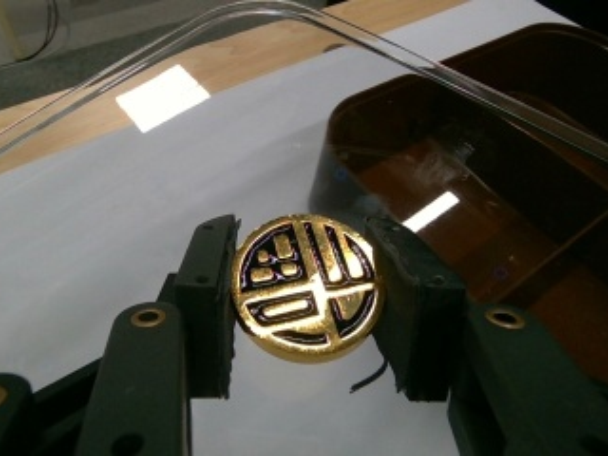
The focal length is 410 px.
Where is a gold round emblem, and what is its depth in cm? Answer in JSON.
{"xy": [306, 293], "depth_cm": 8.8}
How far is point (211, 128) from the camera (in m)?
0.303
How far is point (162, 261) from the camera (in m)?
0.238
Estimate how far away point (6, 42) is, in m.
1.404
